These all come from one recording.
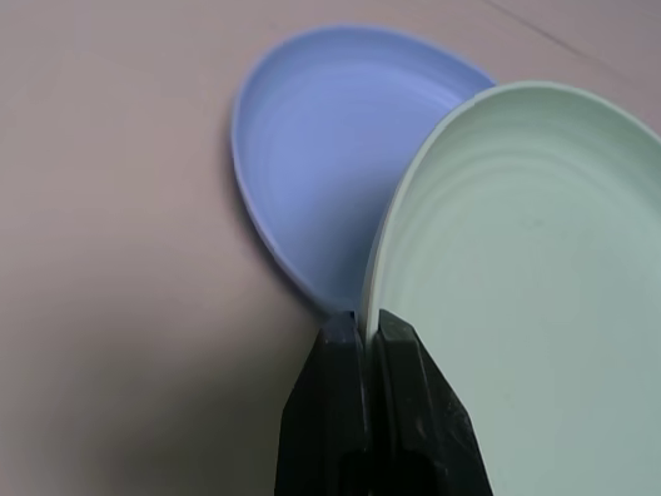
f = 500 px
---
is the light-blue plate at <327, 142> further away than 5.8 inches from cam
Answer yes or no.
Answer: Yes
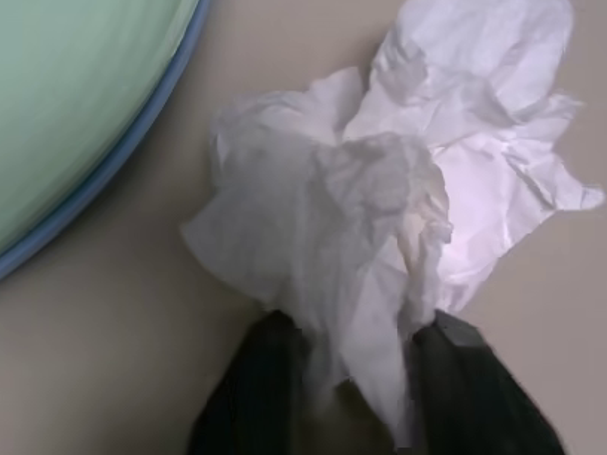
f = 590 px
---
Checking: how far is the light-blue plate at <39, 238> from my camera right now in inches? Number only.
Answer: 4.2
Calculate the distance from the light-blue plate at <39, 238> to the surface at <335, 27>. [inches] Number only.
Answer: 3.3
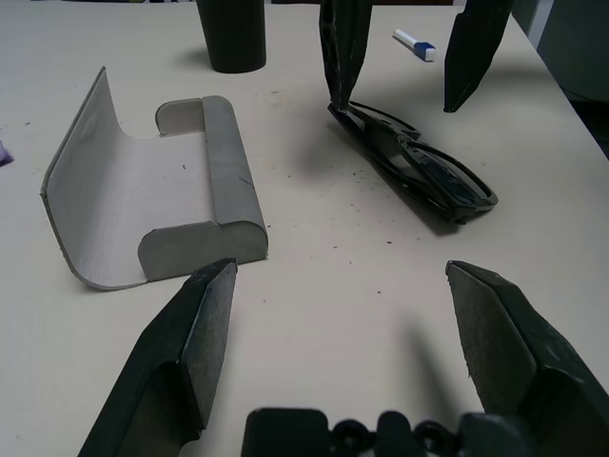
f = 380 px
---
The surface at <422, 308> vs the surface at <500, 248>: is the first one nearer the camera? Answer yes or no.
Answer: Yes
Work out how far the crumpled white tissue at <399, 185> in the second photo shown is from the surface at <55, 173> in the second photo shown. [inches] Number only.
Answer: 2.6
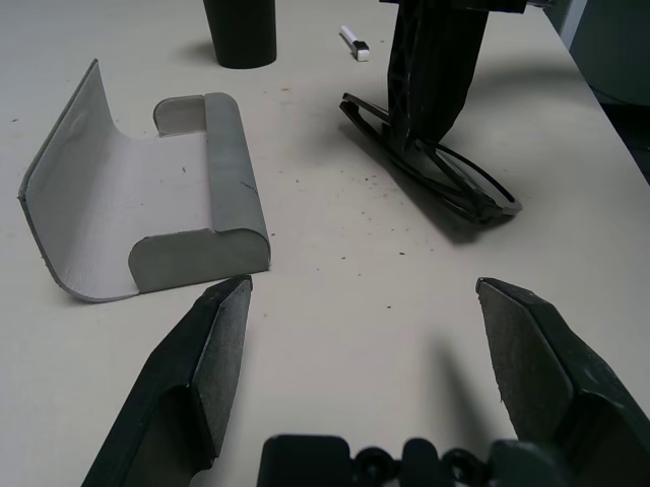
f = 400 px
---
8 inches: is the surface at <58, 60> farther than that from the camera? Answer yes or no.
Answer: Yes
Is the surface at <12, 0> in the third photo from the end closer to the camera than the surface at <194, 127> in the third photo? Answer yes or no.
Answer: Yes
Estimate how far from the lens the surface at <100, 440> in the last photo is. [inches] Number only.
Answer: 4.7
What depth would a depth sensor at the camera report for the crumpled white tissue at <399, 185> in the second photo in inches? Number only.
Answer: 3.6
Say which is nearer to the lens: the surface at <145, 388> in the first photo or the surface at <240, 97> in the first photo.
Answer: surface at <145, 388> in the first photo
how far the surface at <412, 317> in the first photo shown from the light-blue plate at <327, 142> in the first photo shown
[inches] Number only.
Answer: 5.1
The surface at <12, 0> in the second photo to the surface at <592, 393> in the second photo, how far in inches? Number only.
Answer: 5.9
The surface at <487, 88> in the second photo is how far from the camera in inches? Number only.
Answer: 4.2
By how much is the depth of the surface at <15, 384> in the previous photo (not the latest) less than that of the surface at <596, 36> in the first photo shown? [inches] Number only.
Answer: 12.1
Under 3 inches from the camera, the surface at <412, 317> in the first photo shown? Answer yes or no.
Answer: No
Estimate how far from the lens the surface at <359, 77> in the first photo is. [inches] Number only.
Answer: 10.9
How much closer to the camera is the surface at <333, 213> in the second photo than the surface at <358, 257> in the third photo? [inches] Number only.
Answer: 3.1
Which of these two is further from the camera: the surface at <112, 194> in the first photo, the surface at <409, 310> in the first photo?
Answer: surface at <112, 194> in the first photo
